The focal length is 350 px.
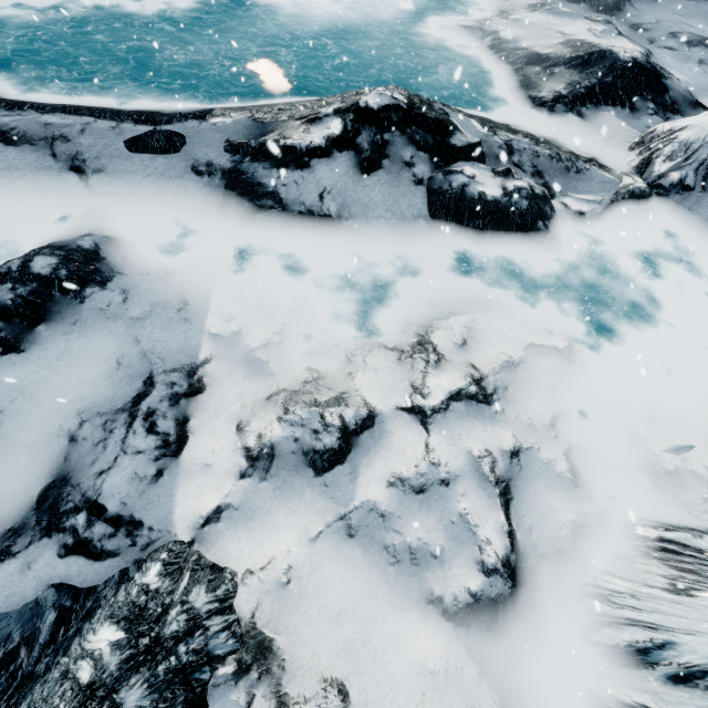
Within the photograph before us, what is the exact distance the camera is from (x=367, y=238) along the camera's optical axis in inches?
207

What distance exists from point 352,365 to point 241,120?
4827mm

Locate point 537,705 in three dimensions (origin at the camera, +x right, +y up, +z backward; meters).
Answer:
(1.45, -2.78, -2.80)

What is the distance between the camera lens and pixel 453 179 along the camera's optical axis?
17.9ft

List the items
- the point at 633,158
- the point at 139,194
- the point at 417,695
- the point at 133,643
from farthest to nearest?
the point at 633,158 > the point at 139,194 > the point at 417,695 > the point at 133,643

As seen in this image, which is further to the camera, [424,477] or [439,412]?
[439,412]

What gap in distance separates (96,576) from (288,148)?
18.2 ft

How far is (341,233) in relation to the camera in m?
5.21

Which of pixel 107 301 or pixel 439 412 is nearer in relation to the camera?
pixel 439 412

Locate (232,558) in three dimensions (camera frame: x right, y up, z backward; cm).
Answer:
(-98, -164, -285)

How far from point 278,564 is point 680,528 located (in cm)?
370

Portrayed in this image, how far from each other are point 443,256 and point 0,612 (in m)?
5.75

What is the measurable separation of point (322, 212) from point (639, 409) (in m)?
4.85

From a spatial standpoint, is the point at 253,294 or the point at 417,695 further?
the point at 253,294

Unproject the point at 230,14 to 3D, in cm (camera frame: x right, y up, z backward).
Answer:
(-334, 917, -958)

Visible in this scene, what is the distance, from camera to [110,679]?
1896 millimetres

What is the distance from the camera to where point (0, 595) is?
2.45 metres

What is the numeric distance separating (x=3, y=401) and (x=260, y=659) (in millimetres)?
3249

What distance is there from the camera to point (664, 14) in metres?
13.1

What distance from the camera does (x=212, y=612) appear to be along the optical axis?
97.6 inches

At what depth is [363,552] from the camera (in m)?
3.00

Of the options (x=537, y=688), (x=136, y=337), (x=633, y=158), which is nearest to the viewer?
(x=537, y=688)

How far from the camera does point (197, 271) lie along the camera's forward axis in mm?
4586
